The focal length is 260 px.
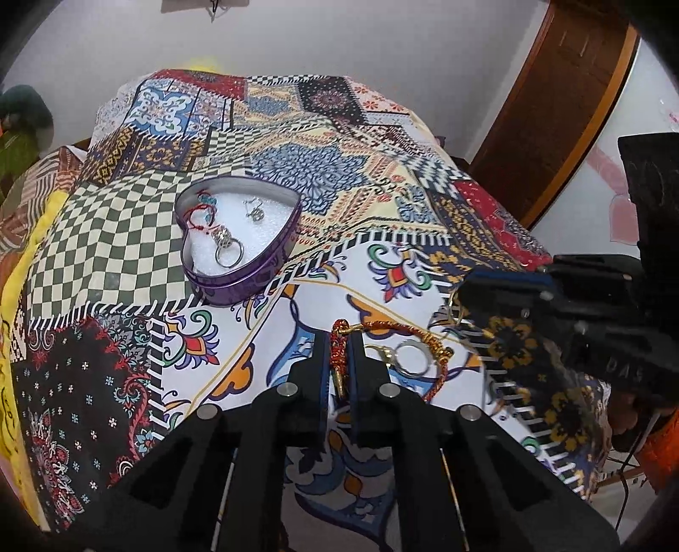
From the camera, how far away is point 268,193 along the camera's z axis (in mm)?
199

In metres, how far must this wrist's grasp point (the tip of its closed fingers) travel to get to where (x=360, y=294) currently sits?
0.033

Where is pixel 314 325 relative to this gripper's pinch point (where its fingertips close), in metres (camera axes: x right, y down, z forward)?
(-0.014, -0.007, 0.009)

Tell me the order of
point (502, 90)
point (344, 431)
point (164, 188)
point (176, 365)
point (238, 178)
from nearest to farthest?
point (344, 431) → point (176, 365) → point (238, 178) → point (164, 188) → point (502, 90)

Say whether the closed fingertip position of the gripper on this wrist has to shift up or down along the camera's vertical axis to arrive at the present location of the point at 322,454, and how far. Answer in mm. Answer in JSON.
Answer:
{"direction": "down", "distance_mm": 43}

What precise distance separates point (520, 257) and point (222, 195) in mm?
325

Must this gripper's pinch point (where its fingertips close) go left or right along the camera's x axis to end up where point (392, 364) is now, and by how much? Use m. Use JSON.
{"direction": "right", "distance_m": 0.027}

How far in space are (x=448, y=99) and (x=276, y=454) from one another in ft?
6.593

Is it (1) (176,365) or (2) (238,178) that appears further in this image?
(2) (238,178)

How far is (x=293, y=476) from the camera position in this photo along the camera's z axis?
3.35 inches

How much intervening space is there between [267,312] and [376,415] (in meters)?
0.110

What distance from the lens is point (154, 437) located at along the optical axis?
9.6 centimetres

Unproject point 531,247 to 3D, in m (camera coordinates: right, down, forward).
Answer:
(0.259, -0.035, 0.283)

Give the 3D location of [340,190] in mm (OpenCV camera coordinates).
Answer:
(0, -78, 237)

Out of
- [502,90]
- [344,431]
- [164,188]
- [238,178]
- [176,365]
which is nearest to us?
[344,431]

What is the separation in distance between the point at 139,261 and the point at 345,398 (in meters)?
0.188

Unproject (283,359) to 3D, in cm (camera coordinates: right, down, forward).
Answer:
(-3.0, 4.6, 13.1)

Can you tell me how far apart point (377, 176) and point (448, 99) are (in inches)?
69.76

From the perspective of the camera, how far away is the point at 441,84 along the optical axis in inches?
51.25

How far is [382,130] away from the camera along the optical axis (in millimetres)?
543

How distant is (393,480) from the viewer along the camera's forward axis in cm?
8.5

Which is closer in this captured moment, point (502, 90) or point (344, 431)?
point (344, 431)

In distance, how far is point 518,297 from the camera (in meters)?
0.103

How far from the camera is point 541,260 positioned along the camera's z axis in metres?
0.257

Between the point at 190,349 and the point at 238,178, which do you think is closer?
the point at 190,349

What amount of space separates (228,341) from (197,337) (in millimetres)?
21

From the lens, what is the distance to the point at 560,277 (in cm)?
10.9
